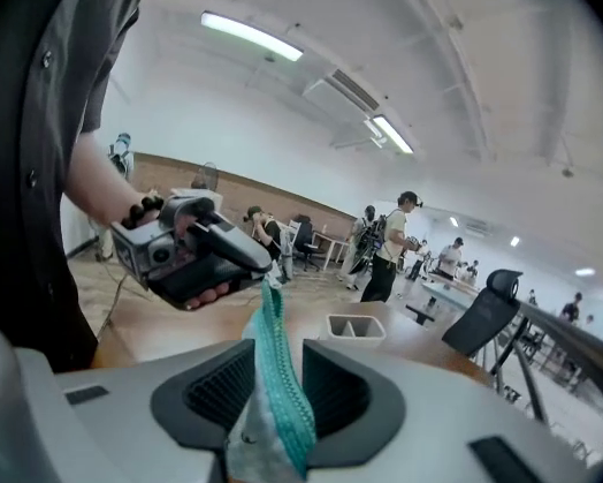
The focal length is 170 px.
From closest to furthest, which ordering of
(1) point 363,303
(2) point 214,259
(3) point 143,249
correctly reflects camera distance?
(3) point 143,249 → (2) point 214,259 → (1) point 363,303

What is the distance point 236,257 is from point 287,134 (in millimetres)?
3798

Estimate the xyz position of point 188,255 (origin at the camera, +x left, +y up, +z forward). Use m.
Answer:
(0.140, -0.016, 0.187)

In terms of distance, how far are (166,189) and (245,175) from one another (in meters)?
1.51

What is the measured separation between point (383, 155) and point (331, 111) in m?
2.70

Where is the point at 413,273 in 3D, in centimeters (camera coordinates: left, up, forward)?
(-357.3, -96.3, 505.8)

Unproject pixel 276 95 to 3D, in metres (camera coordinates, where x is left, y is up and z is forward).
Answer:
(0.385, 2.807, 2.780)

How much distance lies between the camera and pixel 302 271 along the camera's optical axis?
3286 millimetres

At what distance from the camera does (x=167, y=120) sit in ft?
7.05

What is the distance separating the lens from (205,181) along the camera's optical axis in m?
2.75

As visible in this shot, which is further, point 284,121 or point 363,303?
point 284,121

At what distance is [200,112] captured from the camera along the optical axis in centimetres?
238.7

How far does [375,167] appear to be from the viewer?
4613 mm

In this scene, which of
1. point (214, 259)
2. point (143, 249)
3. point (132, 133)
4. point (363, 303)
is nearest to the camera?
point (143, 249)

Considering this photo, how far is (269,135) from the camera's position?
3117 mm

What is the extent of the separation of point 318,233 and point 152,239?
395.9 cm

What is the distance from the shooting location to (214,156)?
9.077 feet

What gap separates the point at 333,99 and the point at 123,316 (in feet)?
10.03

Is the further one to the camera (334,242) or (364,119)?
(334,242)

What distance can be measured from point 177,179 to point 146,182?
57.1cm

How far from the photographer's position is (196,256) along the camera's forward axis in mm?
189

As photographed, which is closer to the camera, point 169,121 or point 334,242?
point 169,121

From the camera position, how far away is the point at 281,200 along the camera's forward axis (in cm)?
367.5
